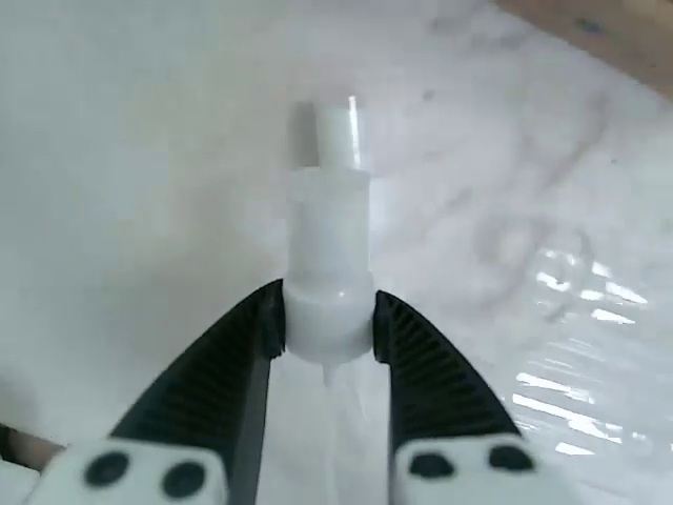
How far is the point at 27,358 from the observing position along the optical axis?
0.198 meters

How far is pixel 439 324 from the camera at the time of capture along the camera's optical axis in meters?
0.182

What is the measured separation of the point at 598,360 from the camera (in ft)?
0.597

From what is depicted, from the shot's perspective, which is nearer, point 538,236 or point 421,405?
point 421,405

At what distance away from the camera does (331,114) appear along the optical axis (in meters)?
0.161

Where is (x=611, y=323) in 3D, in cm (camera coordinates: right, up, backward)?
(9.8, -2.6, -17.7)

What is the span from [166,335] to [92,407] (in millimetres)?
51

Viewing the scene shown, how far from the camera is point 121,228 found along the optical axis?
0.179 m

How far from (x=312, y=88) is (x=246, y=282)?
0.075 metres

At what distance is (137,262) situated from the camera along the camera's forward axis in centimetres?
18.2

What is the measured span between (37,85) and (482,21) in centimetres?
15.1

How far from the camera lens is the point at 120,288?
0.611ft

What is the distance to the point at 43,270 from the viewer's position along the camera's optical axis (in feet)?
0.611

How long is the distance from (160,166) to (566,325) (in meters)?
0.160

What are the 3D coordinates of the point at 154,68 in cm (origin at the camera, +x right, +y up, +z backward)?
(-6.5, 6.2, -16.0)

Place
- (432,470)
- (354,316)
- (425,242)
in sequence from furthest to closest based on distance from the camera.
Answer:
(425,242), (354,316), (432,470)

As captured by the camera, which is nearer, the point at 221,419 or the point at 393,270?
the point at 221,419

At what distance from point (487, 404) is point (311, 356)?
5.6 cm

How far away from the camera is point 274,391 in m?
0.196

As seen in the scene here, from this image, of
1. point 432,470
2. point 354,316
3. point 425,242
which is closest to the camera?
point 432,470

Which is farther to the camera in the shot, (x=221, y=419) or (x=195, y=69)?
(x=195, y=69)

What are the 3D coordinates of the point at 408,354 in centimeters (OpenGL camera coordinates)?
(1.4, -2.4, -11.0)

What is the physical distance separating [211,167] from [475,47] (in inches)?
3.83
